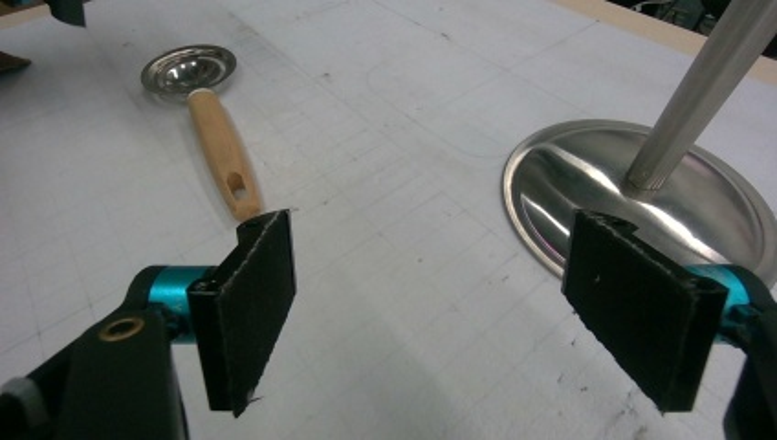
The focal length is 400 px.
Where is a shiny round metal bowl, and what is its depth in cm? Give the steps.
Location: (189, 68)
Endpoints: (143, 85), (231, 54)
Size in pixels = √((231 − 143)² + (85 − 54)²) = 93 px
Actual size ≈ 7.4 cm
Distance from the camera = focal length × actual size / size in pixels = 400 × 7.4 / 93 = 31.8 cm
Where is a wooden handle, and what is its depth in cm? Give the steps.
Location: (218, 140)
Endpoints: (208, 160), (240, 146)
Size in pixels = √((240 − 208)² + (160 − 146)²) = 35 px
Actual size ≈ 2.1 cm
Distance from the camera = focal length × actual size / size in pixels = 400 × 2.1 / 35 = 24.0 cm
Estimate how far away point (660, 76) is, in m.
0.303
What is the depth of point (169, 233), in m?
0.229
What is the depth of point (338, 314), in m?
0.194
